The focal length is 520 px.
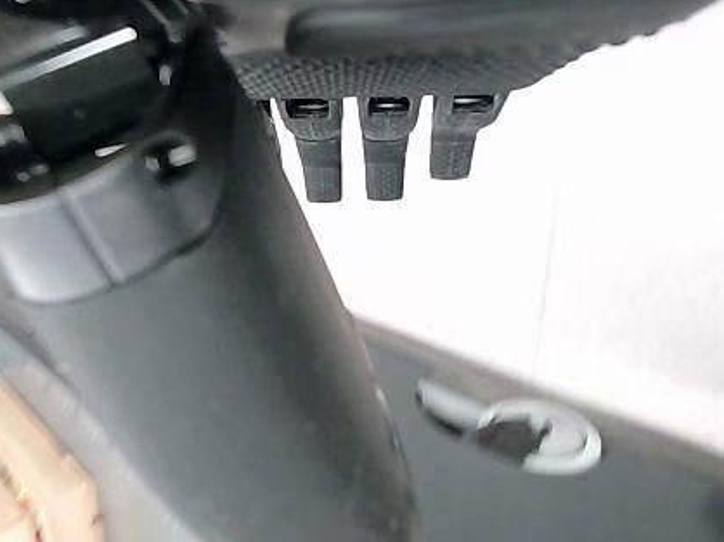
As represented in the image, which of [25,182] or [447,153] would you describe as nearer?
[25,182]

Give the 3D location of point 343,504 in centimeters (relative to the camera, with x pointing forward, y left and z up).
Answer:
(6.9, 0.3, -3.0)

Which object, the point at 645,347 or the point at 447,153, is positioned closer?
the point at 447,153

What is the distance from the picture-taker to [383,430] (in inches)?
2.96

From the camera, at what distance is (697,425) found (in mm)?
599

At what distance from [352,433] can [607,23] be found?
0.054m

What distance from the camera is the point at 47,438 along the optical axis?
2.627 feet

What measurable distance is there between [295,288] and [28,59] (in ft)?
0.116

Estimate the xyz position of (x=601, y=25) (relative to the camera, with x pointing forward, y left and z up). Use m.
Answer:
(0.054, -0.024, 0.025)

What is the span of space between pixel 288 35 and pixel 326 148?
4.16 inches

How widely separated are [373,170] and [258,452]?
14.2 cm

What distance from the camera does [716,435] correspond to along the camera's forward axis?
591mm

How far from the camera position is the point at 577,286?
0.634m

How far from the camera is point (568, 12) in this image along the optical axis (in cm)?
5.2

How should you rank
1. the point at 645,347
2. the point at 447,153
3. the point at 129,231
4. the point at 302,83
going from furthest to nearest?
the point at 645,347, the point at 447,153, the point at 302,83, the point at 129,231

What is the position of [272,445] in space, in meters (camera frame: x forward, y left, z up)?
(0.060, 0.011, -0.020)

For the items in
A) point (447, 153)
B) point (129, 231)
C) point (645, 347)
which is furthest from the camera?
point (645, 347)

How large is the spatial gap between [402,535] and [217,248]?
0.181 feet

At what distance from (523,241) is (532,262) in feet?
0.090

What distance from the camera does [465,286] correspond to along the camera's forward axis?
0.721 m

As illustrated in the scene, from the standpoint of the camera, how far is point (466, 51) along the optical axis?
0.063 meters

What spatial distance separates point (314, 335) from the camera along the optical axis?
0.201ft

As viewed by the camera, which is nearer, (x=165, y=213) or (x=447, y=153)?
(x=165, y=213)
